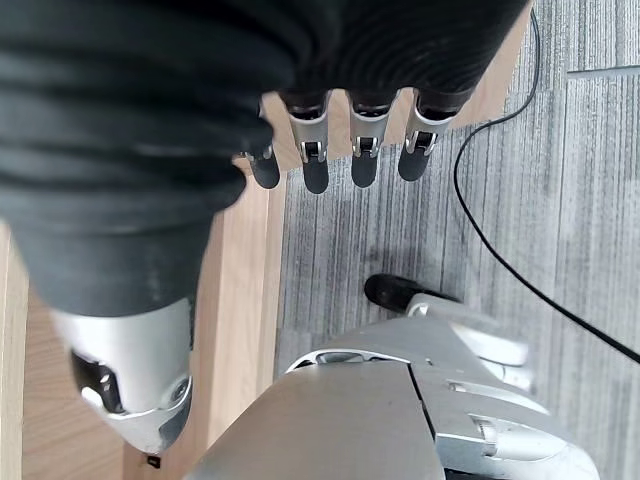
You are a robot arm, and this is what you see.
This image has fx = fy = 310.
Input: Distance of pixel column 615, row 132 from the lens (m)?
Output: Approximately 0.505m
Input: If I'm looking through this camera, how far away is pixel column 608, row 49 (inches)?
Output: Approximately 20.1in
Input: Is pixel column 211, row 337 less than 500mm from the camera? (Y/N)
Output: N
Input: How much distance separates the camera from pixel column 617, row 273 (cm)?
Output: Approximately 49.5cm
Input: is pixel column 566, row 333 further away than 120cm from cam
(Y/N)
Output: N
